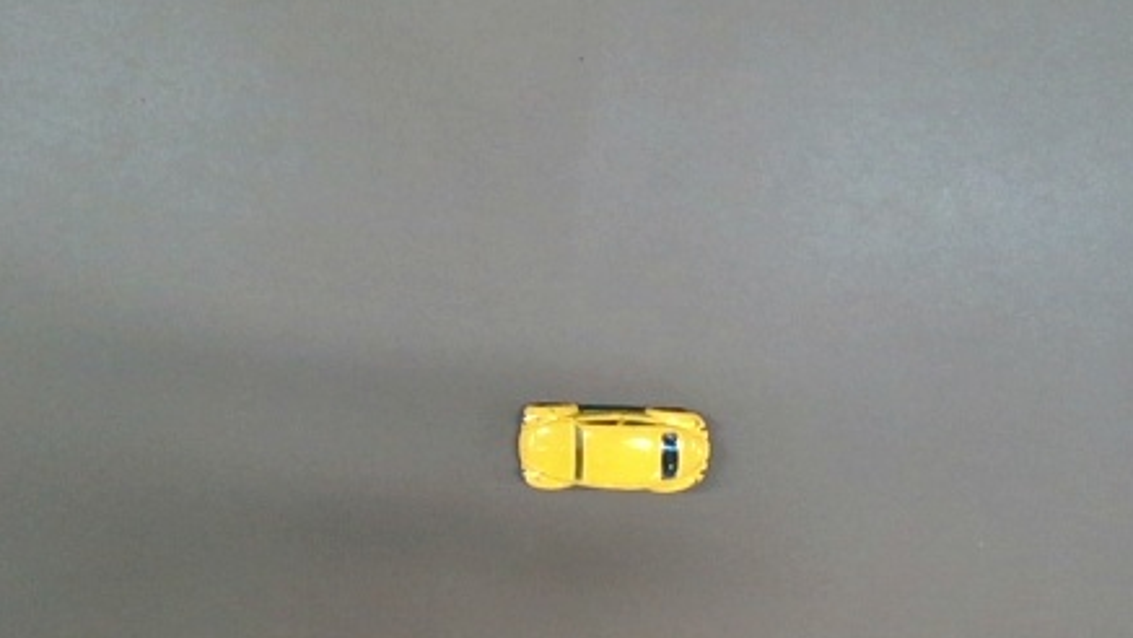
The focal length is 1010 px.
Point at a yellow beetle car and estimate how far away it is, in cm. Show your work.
Location: (574, 444)
Edge pixels: (519, 446), (708, 450)
Size in the image = √((708 - 519)² + (450 - 446)²) = 189 px
Actual size ≈ 10.2 cm
Distance from the camera = focal length × actual size / size in the image = 1010 × 10.2 / 189 = 54.5 cm
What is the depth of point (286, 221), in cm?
56.8
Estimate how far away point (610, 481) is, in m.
0.538
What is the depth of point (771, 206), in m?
0.551
